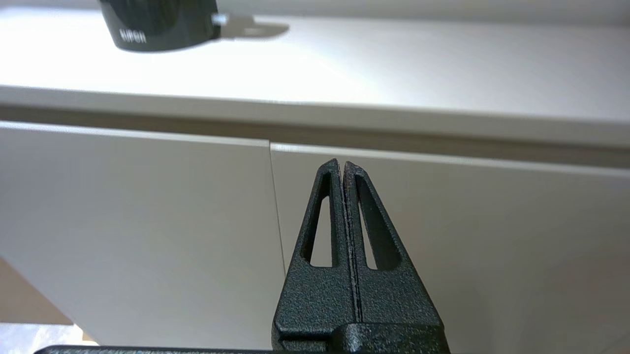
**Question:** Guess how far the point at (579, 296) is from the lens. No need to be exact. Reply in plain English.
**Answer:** Approximately 16 inches.

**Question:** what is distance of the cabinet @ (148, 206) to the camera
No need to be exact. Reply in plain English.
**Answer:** I'd estimate 16 inches.

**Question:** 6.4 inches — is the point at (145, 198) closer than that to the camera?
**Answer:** No

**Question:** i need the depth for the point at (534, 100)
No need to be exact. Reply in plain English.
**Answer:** The depth is 11 inches.

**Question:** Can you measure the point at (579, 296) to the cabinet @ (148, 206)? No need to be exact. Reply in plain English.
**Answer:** Around 22 inches, point to point.

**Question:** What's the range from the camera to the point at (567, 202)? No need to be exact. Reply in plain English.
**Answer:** Roughly 12 inches.

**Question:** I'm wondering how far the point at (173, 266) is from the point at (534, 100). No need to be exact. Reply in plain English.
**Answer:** 20 inches or so.

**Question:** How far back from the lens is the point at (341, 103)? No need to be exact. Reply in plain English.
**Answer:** Somewhere near 11 inches.

